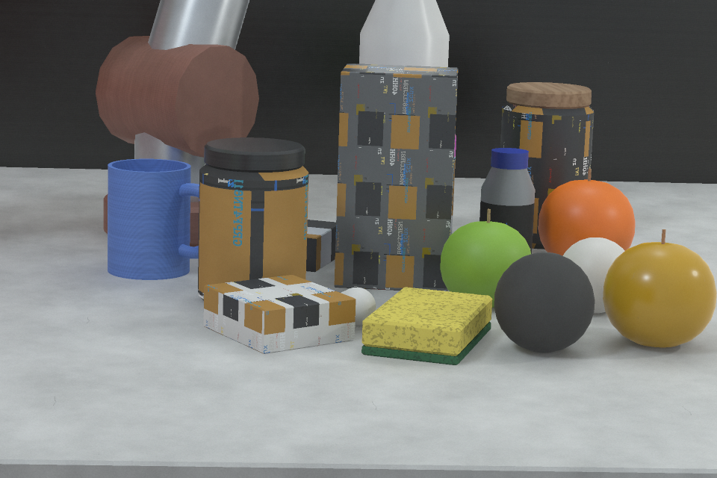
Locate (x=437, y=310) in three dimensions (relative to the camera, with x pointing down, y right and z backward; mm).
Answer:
(49, 54, -1161)

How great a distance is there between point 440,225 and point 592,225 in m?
0.144

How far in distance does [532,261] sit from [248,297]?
194 mm

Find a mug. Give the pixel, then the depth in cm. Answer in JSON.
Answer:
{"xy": [149, 219], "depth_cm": 131.8}

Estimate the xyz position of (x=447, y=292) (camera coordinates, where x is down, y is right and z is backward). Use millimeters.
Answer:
(38, 64, -1214)

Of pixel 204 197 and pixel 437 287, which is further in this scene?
pixel 437 287

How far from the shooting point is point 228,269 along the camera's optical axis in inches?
48.34

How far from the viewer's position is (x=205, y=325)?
1.192m

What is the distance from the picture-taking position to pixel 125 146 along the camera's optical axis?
182.2 cm

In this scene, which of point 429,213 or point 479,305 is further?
point 429,213

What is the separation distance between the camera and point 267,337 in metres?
1.128

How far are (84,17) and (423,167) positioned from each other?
0.625 metres

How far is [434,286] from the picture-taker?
1318mm

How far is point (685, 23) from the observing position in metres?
1.826

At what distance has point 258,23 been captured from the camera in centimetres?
180.2

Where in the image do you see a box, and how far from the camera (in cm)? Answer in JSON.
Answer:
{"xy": [394, 175], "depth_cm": 130.2}

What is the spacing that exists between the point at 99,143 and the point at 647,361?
0.845 m

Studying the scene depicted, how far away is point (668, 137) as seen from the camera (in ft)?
6.072

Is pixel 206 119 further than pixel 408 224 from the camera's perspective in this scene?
Yes
